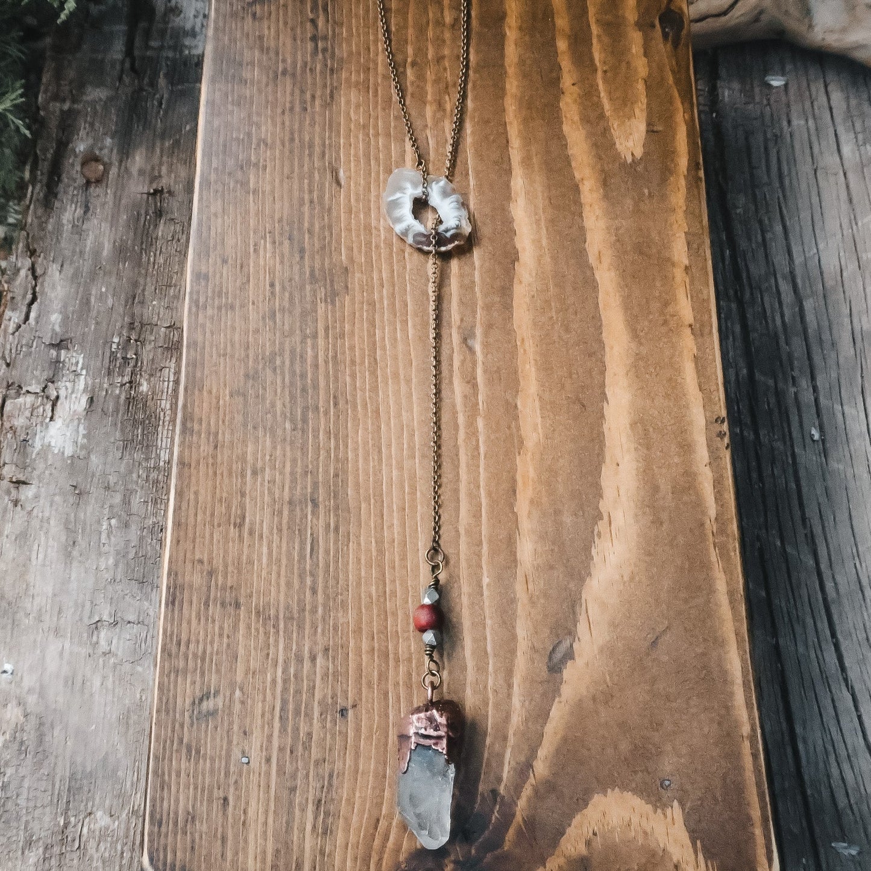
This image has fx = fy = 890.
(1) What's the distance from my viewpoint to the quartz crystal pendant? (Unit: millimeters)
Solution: 228
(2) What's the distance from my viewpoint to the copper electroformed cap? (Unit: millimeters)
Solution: 229
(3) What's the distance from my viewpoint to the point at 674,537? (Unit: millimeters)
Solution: 239
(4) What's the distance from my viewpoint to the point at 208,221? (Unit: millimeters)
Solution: 266
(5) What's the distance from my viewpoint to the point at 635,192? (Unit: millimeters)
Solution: 259
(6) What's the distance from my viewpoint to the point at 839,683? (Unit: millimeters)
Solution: 267
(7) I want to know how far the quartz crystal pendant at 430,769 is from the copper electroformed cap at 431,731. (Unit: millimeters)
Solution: 10
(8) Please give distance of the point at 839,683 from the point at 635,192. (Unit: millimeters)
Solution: 159
